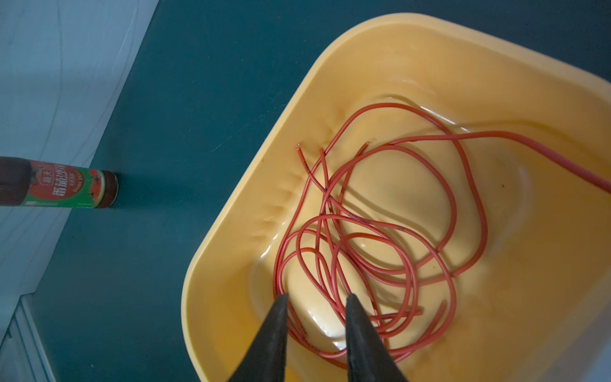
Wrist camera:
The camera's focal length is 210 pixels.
Operator: Which one is deeper in the image, the spot at (153, 84) or the sauce bottle near (66, 185)?
Robot: The spot at (153, 84).
Operator: How far from the camera would you say the spot at (460, 330) is? Give it in mm. Write numbers in words.
Robot: One hundred thirty-four millimetres.
Operator: Is the spot at (293, 362) in front of the spot at (77, 289), as seen from the camera? True or false?
Robot: True.
Operator: Depth estimate for the spot at (308, 365), please. Give it in mm. Write numbers in words.
Robot: One hundred sixty-nine millimetres.
Operator: is the spot at (565, 325) closer than 40 millimetres to the camera
True or false?
Robot: False.
